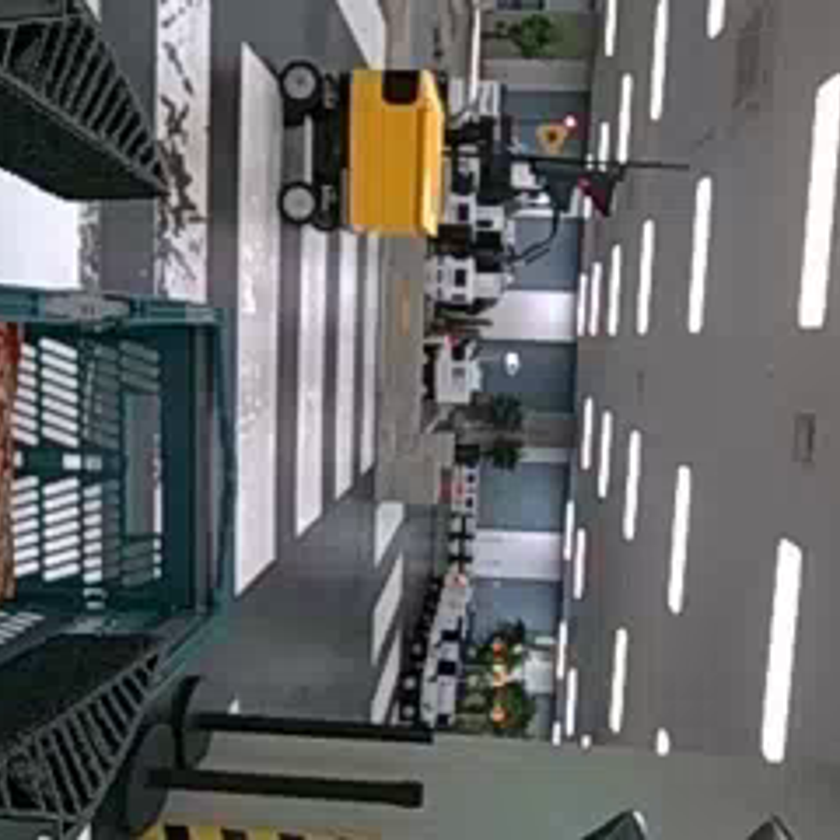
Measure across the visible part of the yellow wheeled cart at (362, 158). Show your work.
Actual span ≈ 69.6 cm
Edge pixels: (362, 71), (362, 229)
Apparent span = 229 - 71 = 158 px
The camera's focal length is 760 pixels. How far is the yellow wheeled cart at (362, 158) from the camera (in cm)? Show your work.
Distance from the camera = focal length * actual span / apparent span = 760 * 69.6 / 158 = 334.8 cm
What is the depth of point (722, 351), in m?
5.57
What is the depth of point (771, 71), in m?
4.80
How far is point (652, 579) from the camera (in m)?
7.35
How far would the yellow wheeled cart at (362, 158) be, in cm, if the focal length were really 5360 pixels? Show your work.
Distance from the camera = focal length * actual span / apparent span = 5360 * 69.6 / 158 = 2361.1 cm
